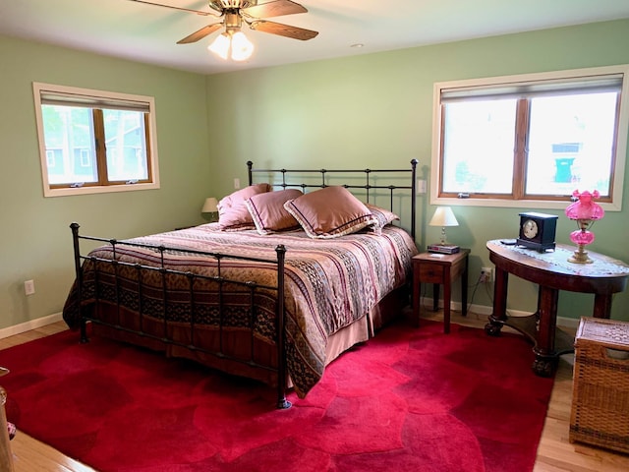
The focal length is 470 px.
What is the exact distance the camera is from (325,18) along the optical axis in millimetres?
3289

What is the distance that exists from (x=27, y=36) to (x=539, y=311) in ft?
14.3

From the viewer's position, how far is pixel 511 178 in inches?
154

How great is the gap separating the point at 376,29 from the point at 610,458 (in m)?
3.09

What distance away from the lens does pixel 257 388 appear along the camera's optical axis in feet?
9.34

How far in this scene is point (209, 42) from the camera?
12.9ft

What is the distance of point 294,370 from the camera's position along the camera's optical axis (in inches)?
101

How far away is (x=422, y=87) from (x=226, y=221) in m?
2.10

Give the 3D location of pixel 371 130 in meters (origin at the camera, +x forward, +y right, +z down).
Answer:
(4.42, 0.53, -0.99)

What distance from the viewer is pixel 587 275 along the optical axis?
2.67 meters

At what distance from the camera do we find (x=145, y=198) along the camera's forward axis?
15.7ft

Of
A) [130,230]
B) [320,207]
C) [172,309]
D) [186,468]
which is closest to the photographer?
[186,468]

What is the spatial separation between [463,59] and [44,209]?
3.74 metres

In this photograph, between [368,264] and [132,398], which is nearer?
[132,398]

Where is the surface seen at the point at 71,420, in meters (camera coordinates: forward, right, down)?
(2.51, -1.30, 0.98)

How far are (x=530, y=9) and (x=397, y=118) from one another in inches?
55.4

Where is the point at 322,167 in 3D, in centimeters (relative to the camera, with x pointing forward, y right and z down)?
(475, 8, -69)

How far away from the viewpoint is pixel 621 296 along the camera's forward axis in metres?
3.55

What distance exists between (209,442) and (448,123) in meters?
3.19

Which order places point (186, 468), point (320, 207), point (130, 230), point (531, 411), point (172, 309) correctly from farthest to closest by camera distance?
point (130, 230)
point (320, 207)
point (172, 309)
point (531, 411)
point (186, 468)

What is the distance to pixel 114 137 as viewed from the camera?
4523mm

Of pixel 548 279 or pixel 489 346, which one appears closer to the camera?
pixel 548 279

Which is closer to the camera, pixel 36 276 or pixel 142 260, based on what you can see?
pixel 142 260
